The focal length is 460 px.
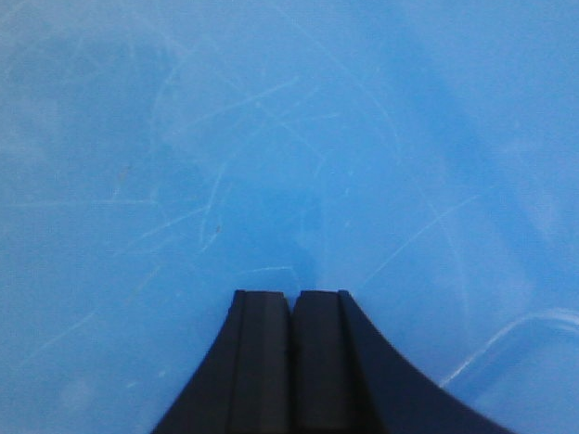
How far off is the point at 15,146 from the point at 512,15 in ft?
0.420

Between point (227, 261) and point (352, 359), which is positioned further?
point (227, 261)

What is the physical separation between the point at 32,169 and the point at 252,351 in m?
0.067

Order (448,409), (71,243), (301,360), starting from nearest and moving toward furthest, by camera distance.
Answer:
(448,409) → (301,360) → (71,243)

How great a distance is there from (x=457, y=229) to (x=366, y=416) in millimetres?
70

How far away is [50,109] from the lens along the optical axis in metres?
0.107

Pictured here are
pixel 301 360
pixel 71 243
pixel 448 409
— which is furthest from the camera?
pixel 71 243

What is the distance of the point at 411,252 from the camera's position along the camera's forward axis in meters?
0.125

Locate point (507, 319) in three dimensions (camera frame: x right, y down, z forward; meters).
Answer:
(0.061, 0.029, 0.131)

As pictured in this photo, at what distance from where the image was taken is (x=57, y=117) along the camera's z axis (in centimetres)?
10.7

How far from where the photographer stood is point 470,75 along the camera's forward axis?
0.121 m

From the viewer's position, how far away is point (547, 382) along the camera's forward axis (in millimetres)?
134

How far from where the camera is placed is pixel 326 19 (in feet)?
0.370

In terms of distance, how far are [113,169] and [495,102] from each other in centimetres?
10.0

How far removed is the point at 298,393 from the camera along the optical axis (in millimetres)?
82

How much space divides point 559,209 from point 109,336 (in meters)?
0.125

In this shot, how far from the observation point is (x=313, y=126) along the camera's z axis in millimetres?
116

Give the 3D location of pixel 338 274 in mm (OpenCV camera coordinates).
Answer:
(13, 15, 122)

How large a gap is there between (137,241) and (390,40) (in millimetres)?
81

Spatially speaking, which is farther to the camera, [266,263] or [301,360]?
[266,263]

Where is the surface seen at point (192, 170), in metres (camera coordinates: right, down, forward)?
(-0.024, -0.012, 0.113)

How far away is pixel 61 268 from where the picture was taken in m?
0.112

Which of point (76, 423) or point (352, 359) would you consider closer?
point (352, 359)
